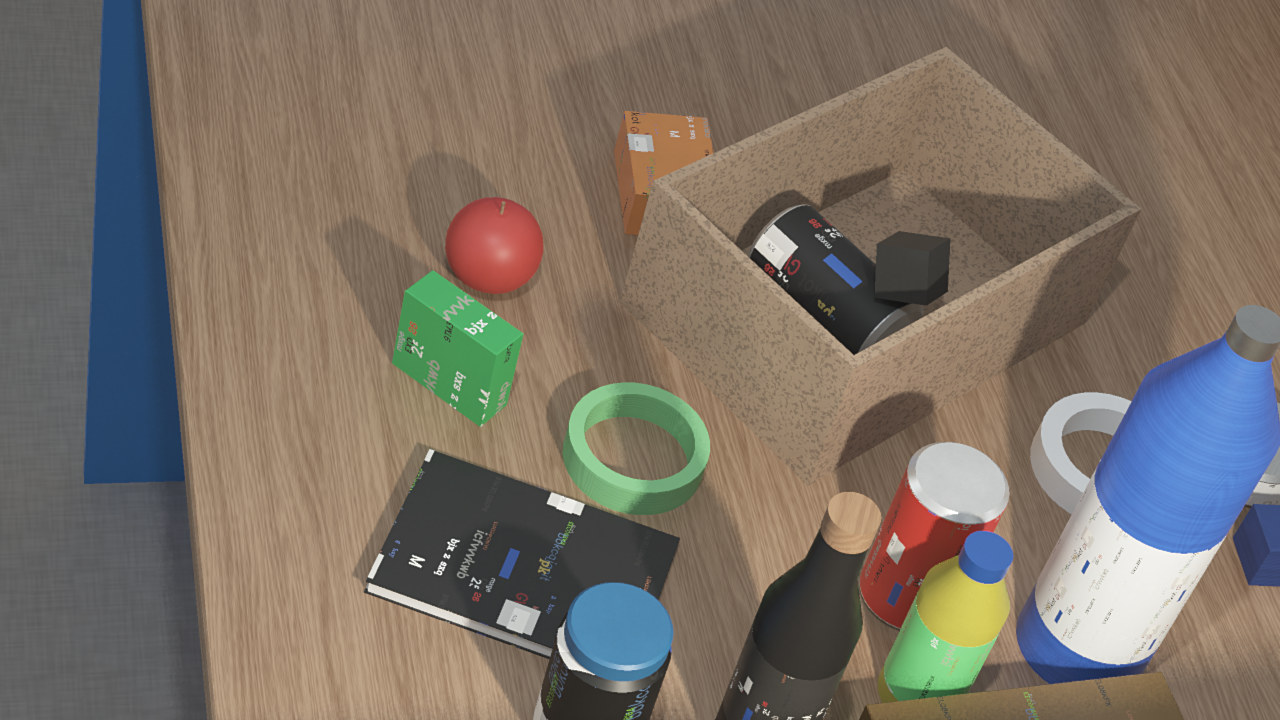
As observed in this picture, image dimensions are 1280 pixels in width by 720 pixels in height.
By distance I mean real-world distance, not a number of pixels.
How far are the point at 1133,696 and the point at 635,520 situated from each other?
0.339 m

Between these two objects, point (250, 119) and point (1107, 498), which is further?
point (250, 119)

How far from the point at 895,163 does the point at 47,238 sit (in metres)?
1.417

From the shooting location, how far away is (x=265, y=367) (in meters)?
1.573

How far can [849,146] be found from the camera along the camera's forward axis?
5.727 feet

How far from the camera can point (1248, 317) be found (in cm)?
132.9

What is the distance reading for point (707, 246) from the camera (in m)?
1.578

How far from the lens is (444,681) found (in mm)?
1430

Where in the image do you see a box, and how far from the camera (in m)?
[456, 348], 1.544 m

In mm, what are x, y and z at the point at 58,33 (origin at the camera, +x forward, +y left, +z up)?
(3147, 782, 439)

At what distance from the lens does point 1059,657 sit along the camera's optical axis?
150.3cm

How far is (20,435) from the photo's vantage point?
8.775ft

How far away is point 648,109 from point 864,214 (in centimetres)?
19.0

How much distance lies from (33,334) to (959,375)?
1.472 meters

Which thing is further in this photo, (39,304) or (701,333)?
(39,304)

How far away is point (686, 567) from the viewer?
1.528 meters

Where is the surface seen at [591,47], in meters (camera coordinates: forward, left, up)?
(1.870, 0.039, 0.250)

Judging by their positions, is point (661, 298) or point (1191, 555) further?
point (661, 298)
